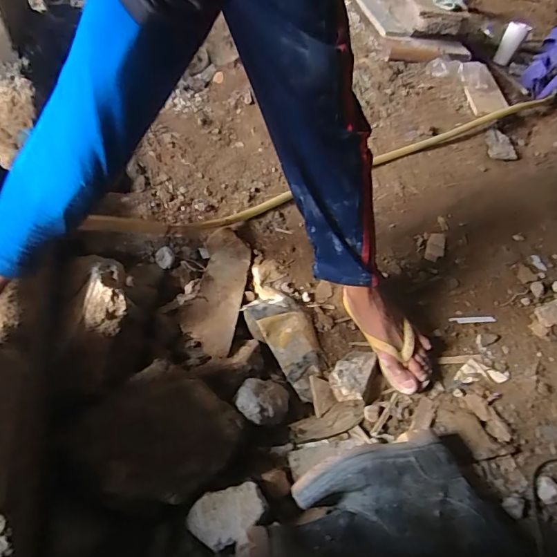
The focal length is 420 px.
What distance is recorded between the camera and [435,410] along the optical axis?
2.506 ft

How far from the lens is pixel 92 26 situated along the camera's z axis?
285mm

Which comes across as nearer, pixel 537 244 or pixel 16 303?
pixel 16 303

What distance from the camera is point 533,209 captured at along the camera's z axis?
109.0cm

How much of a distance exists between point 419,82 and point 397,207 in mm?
534

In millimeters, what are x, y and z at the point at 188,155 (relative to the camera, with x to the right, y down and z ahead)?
(-227, -311, 1069)

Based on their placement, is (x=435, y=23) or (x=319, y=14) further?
(x=435, y=23)

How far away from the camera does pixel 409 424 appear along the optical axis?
2.442 ft

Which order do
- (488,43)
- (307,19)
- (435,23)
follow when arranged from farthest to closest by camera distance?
(488,43)
(435,23)
(307,19)

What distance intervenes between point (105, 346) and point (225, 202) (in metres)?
0.464

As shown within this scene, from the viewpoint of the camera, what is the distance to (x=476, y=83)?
132.3 cm

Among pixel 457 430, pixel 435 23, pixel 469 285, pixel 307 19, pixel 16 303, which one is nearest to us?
pixel 307 19

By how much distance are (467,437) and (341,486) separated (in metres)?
0.274

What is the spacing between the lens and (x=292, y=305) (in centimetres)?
85.9

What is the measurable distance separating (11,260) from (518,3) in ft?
9.037

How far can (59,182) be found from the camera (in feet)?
1.234

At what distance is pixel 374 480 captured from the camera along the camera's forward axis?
615mm

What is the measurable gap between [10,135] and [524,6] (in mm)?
2522

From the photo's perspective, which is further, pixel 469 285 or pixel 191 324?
pixel 469 285

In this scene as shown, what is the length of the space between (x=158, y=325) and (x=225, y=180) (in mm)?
421

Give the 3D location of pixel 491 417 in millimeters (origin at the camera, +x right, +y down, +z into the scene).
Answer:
(377, 247, 753)

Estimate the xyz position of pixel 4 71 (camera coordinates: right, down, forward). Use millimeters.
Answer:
(-631, -477, 977)

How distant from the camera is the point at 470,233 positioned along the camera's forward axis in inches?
40.27
